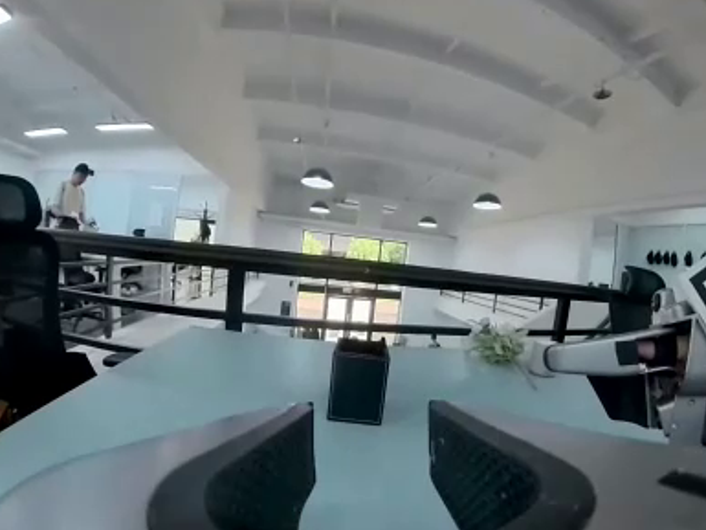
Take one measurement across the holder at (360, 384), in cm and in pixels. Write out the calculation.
Actual size ≈ 9.1 cm
Edges: (330, 378), (386, 383)
Size in the image = √((386 − 330)² + (383 − 378)²) = 56 px
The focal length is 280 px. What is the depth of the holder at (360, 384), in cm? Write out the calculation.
Depth = focal length × actual size ÷ size in the image = 280 × 9.1 ÷ 56 = 45.5 cm
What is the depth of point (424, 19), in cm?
268.8
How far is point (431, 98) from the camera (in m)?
4.223
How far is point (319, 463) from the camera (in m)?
0.323
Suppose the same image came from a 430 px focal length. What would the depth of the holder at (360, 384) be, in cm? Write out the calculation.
Depth = focal length × actual size ÷ size in the image = 430 × 9.1 ÷ 56 = 69.9 cm
